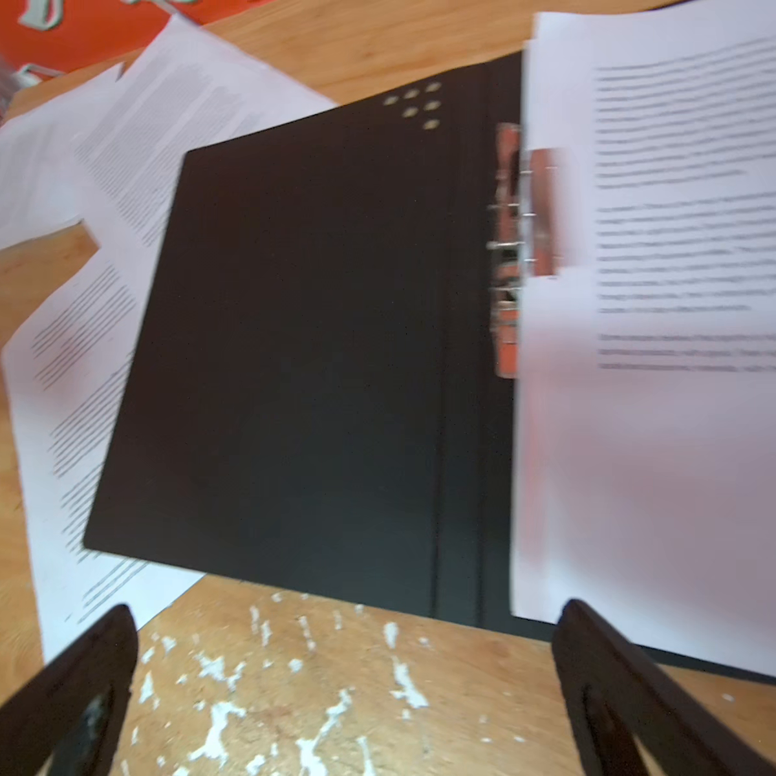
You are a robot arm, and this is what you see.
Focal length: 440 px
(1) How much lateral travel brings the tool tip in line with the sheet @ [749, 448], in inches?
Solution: Something like 6.1 in right.
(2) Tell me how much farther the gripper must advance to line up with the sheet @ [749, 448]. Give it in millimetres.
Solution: About 74 mm.
